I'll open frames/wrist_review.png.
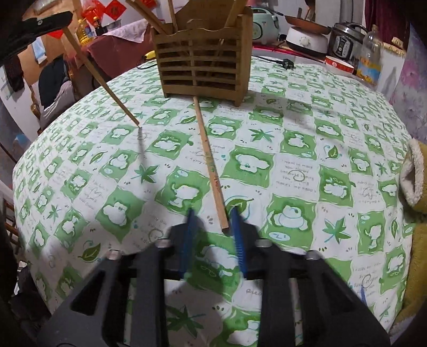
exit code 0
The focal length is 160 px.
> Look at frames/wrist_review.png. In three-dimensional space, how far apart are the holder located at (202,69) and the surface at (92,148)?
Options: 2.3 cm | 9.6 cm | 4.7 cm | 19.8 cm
19.8 cm
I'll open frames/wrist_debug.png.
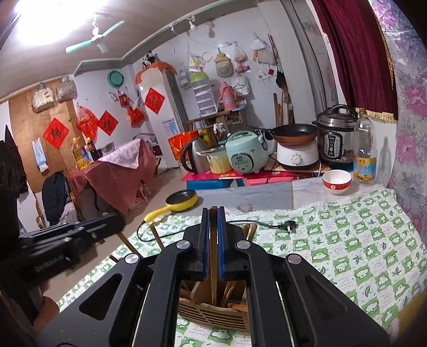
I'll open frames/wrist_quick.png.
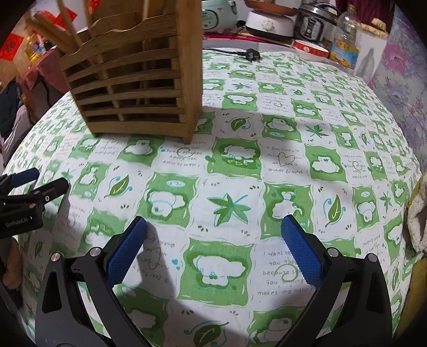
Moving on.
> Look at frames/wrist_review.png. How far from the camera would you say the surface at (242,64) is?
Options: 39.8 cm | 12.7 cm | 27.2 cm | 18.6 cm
18.6 cm
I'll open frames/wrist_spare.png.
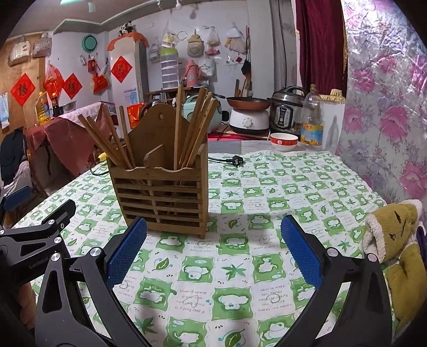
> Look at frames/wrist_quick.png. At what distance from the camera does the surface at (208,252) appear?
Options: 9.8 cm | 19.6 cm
9.8 cm
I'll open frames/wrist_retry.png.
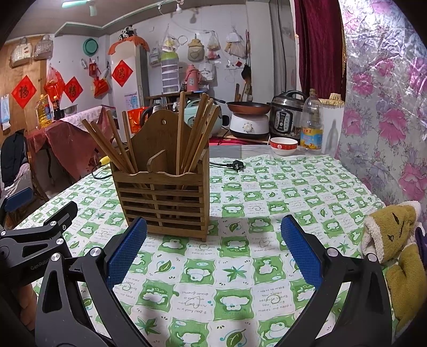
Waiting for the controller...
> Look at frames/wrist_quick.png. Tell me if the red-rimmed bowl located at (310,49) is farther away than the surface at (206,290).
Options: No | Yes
Yes
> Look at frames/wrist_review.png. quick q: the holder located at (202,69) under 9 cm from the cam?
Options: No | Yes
No
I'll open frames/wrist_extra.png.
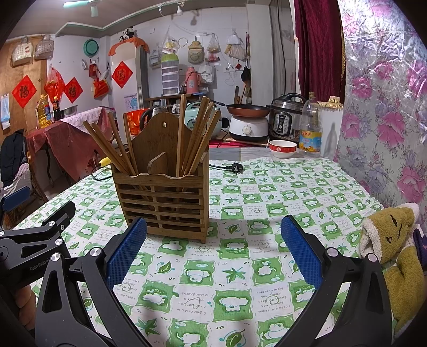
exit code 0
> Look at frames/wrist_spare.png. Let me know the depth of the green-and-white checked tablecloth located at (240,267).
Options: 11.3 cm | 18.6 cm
18.6 cm
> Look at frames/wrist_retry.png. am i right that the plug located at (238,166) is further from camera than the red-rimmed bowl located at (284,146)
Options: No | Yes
No
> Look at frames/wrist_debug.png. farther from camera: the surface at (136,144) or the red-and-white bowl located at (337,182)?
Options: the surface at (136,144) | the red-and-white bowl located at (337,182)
the surface at (136,144)
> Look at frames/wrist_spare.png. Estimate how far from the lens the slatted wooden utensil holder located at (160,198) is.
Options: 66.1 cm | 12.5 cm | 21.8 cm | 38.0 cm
21.8 cm
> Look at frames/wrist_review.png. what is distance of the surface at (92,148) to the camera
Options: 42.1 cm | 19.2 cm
19.2 cm
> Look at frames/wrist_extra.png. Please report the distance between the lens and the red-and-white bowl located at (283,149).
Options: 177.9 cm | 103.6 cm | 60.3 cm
60.3 cm
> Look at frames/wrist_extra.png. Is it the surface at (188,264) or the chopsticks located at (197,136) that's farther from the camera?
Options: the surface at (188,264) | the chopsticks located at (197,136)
the chopsticks located at (197,136)
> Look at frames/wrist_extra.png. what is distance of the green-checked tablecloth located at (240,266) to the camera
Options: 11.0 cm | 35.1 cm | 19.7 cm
19.7 cm
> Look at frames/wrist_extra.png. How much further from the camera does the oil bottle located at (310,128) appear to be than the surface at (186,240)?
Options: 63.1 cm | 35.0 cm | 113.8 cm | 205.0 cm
35.0 cm
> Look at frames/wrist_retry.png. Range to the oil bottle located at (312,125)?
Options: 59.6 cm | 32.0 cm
59.6 cm
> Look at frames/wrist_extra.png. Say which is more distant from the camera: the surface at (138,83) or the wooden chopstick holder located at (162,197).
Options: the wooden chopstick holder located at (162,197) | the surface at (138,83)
the surface at (138,83)
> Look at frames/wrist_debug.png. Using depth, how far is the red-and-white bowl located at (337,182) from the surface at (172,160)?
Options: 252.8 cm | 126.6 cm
252.8 cm
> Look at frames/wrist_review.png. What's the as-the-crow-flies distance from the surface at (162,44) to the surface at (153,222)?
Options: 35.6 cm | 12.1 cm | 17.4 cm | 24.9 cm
24.9 cm
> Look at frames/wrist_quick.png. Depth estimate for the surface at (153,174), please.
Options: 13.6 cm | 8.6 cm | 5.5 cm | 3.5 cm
13.6 cm
